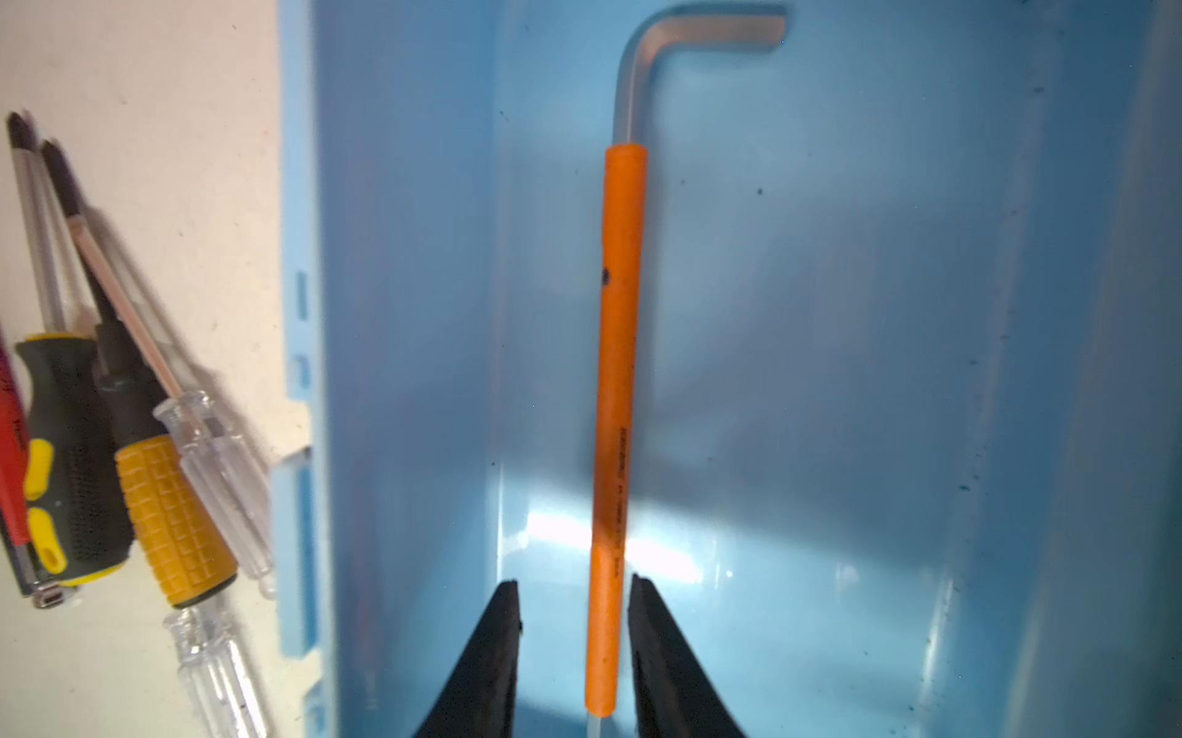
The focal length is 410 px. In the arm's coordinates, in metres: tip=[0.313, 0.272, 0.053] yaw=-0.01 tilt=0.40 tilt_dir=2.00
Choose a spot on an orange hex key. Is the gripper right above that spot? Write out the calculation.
Orange hex key: pixel (617, 351)
Going straight down, the gripper lands at: (585, 521)
Gap right in the image ≈ 0.010 m
Gap up in the image ≈ 0.051 m
Image right, in the arm's axes = (cos(yaw), sin(yaw)) = (cos(-0.01), sin(-0.01)) = (1.000, -0.010)
Image up, in the arm's axes = (-sin(yaw), cos(yaw)) = (0.010, 1.000)
Move = gap right · image right + gap up · image up = 0.010 · (1.000, -0.010) + 0.051 · (0.010, 1.000) = (0.011, 0.051) m
Goal = tip + move = (0.313, 0.272) + (0.011, 0.051) = (0.324, 0.323) m
Distance to move = √(0.011² + 0.051²) = 0.052 m
Lined up (within 0.02 m)? 0.052 ≥ 0.02, so no
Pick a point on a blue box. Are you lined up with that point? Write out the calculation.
Blue box: pixel (896, 320)
Going straight down, the gripper lands at: (585, 521)
Gap right in the image ≈ 0.084 m
Gap up in the image ≈ 0.059 m
Image right, in the arm's axes = (cos(yaw), sin(yaw)) = (cos(-0.01), sin(-0.01)) = (1.000, -0.010)
Image up, in the arm's axes = (-sin(yaw), cos(yaw)) = (0.010, 1.000)
Move = gap right · image right + gap up · image up = 0.084 · (1.000, -0.010) + 0.059 · (0.010, 1.000) = (0.085, 0.058) m
Goal = tip + move = (0.313, 0.272) + (0.085, 0.058) = (0.398, 0.330) m
Distance to move = √(0.085² + 0.058²) = 0.103 m
Lined up (within 0.02 m)? 0.103 ≥ 0.02, so no
